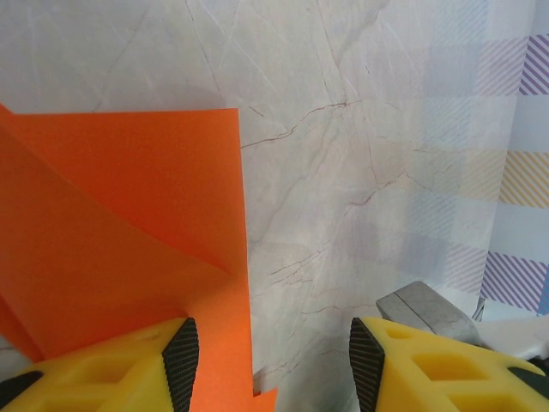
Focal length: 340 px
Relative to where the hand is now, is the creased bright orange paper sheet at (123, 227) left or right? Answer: left
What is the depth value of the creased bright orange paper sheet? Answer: 7.6 cm
